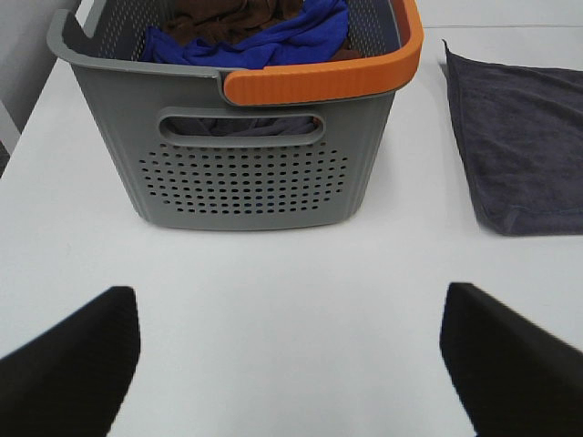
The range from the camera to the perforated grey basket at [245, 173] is 0.368 m.
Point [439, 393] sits 0.345 m from the camera.
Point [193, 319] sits 0.379 m from the camera.
